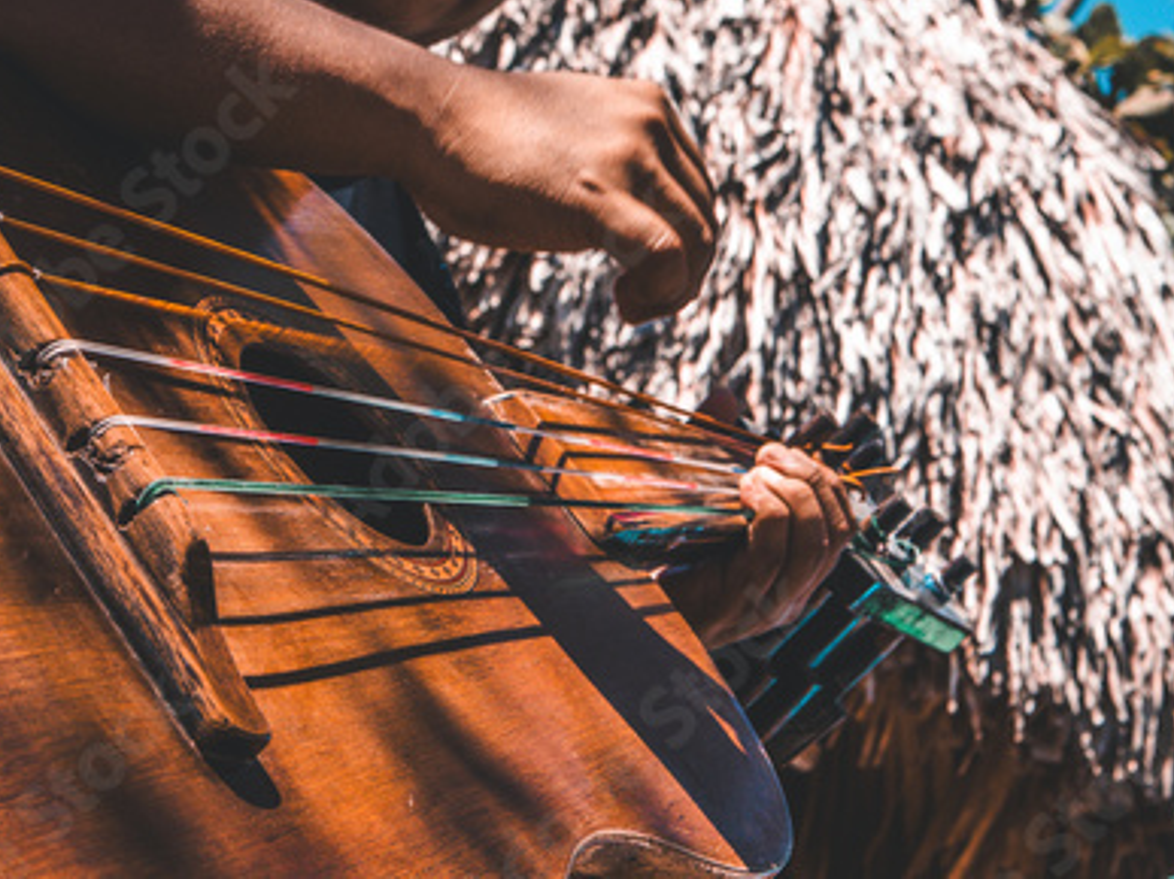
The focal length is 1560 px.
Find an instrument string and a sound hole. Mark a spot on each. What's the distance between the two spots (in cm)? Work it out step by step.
Instrument string: at (359, 295), depth ≈ 57.8 cm
Sound hole: at (338, 428), depth ≈ 58.1 cm
Difference in the image plane ≈ 5.0 cm
Depth difference = 58.1 - 57.8 = 0.3 cm
Distance = √(difference in the image plane² + depth difference²) = √(5.0² + 0.3²) = 5.0 cm
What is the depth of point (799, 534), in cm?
63.9
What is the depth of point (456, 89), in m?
0.54
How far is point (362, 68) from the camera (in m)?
0.52
